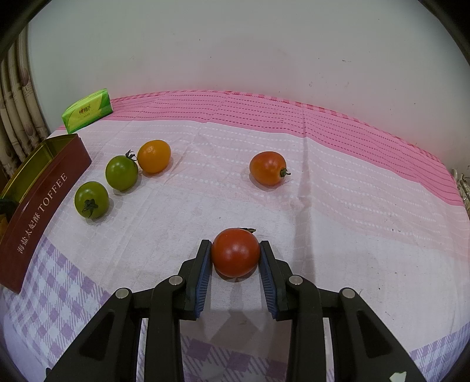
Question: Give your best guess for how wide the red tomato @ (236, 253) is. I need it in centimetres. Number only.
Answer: 3.0

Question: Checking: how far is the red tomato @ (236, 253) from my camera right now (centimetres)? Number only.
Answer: 9.9

